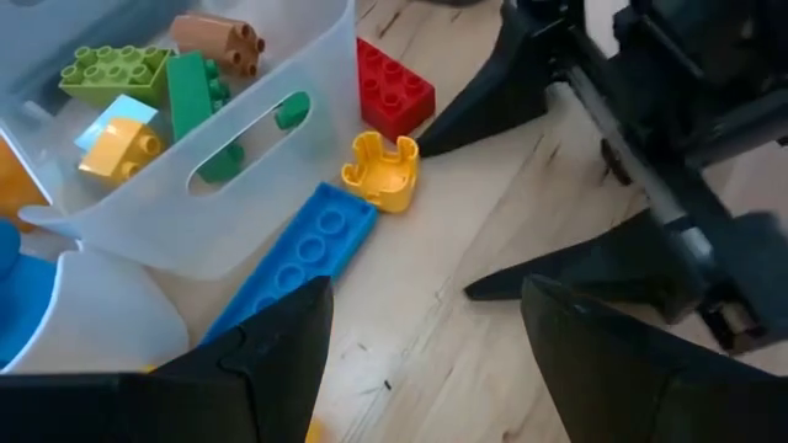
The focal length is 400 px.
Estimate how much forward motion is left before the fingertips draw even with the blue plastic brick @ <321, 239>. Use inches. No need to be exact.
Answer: roughly 3 in
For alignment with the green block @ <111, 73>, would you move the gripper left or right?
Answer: left
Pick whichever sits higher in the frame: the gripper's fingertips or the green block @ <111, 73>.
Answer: the green block @ <111, 73>
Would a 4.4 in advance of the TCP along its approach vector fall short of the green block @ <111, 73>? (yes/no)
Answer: yes
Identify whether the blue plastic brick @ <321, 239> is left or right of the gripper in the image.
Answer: left
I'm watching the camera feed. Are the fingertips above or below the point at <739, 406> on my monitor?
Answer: above
